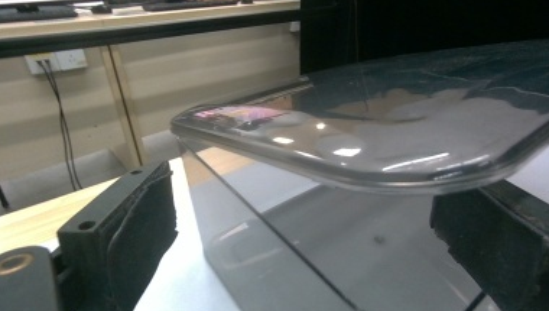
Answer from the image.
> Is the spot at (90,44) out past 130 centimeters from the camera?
no
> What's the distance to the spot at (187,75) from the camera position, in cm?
142.1 centimeters
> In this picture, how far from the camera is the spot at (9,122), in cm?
105.6 centimeters
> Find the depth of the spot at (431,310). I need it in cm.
18.7 centimeters
